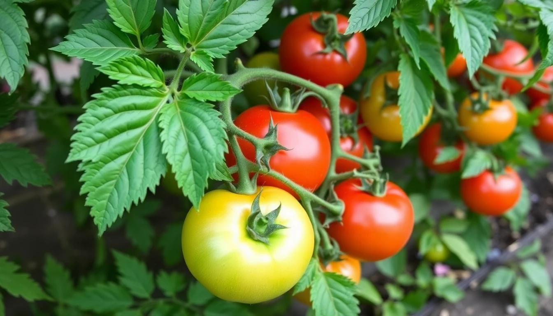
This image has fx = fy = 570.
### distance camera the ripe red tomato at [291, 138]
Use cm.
37.9

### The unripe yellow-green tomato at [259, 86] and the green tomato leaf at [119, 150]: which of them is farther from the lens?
unripe yellow-green tomato

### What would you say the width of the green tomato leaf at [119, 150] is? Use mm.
53

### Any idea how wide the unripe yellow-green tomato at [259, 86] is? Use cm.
4.8

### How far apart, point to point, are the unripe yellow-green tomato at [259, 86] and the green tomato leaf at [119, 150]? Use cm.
17.8

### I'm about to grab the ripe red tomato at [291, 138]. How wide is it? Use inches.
2.8

